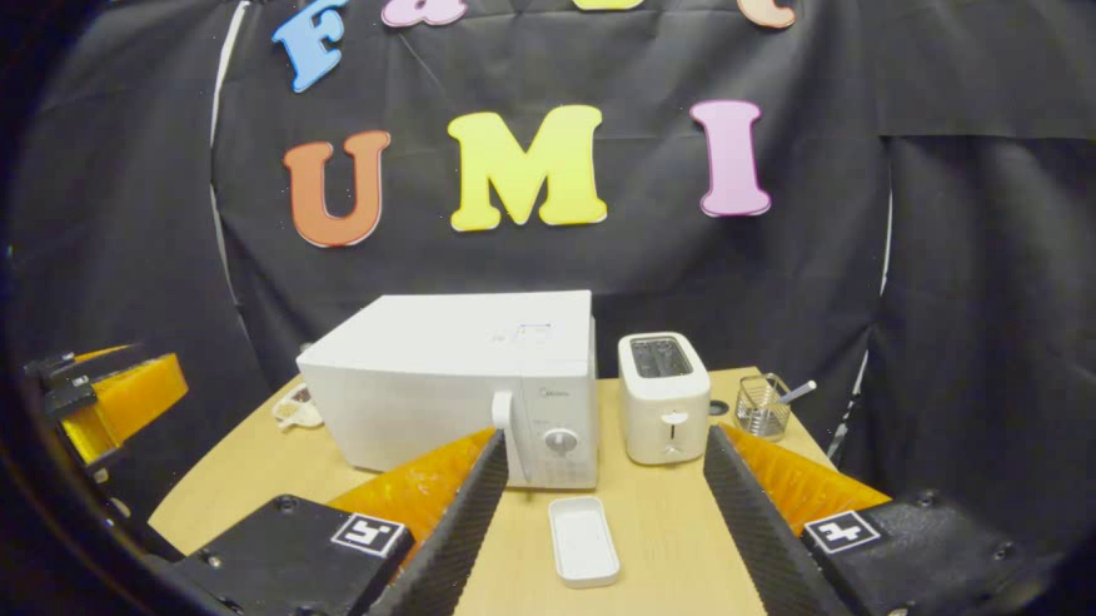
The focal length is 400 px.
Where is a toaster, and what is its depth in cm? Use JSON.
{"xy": [666, 386], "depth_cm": 54.2}
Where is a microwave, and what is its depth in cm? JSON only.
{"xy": [443, 364], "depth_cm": 46.1}
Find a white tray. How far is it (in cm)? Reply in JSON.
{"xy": [582, 540], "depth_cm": 41.0}
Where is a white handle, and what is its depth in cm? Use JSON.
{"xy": [504, 396], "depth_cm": 44.2}
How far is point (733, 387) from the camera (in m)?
0.807
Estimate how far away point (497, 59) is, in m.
0.789
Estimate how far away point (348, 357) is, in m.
0.471
